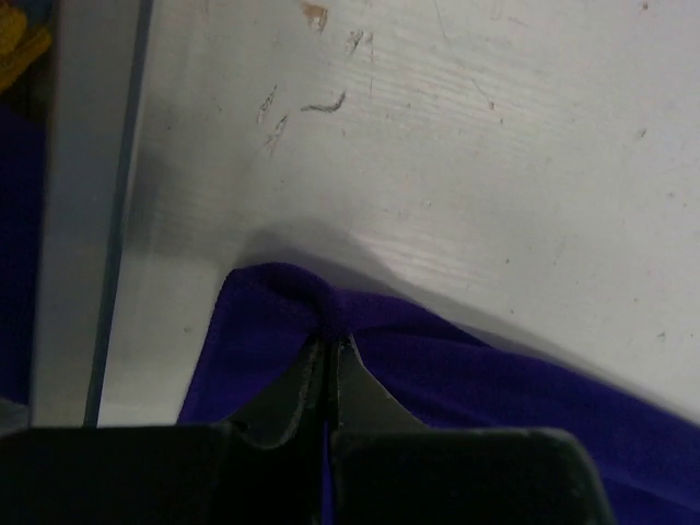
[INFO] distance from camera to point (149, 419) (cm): 20.2
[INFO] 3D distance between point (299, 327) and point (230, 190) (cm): 5.9
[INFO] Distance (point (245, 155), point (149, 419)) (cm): 13.7
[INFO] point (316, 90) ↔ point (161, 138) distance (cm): 5.7
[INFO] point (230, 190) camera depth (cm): 15.9
